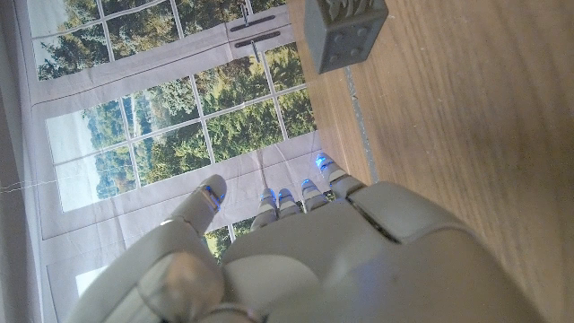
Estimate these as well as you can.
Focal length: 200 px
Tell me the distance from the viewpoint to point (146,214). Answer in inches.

The depth is 19.6 inches.

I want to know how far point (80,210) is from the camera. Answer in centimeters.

49.6 centimeters, roughly.

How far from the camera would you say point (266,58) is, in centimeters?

Roughly 52.8 centimeters.

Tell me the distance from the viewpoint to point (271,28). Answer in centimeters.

It's roughly 53.3 centimeters from the lens.

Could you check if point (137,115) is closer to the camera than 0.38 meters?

no

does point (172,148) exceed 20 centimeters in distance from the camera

yes

